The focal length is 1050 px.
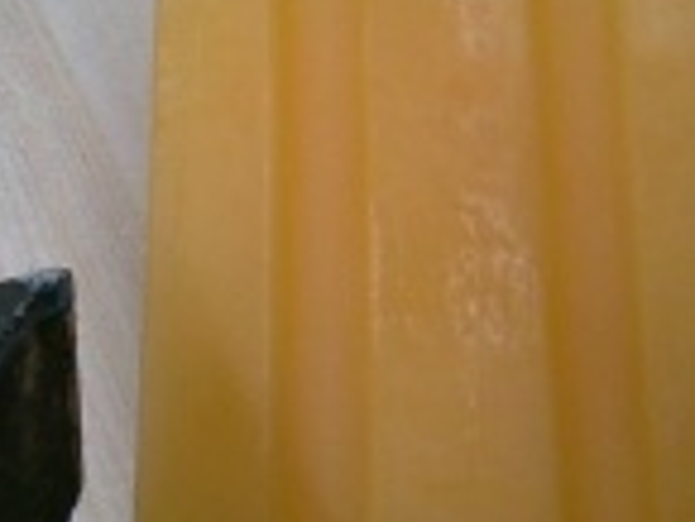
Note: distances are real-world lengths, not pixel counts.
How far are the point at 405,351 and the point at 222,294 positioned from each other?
0.071ft

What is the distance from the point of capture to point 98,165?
15.6cm

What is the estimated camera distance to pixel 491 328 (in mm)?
118

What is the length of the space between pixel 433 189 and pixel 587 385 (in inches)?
1.12

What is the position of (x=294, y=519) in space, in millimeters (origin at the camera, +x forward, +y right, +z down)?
(113, -6, 28)

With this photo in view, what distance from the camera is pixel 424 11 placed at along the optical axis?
0.416ft

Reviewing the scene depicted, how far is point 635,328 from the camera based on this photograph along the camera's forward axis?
4.64 inches

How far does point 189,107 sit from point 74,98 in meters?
0.042

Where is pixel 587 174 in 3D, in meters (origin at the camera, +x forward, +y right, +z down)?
(0.122, 0.028, -0.010)

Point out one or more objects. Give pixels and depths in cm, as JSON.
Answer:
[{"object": "block", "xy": [457, 399], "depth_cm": 11.6}]

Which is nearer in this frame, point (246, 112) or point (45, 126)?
point (246, 112)

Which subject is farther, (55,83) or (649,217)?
(55,83)

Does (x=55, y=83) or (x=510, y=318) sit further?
(x=55, y=83)

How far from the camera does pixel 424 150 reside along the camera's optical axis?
12.3cm

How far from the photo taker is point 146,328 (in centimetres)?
11.8

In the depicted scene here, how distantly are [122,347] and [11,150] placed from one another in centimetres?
3.5

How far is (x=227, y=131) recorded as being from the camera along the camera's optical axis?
0.403ft

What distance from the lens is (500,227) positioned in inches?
4.75
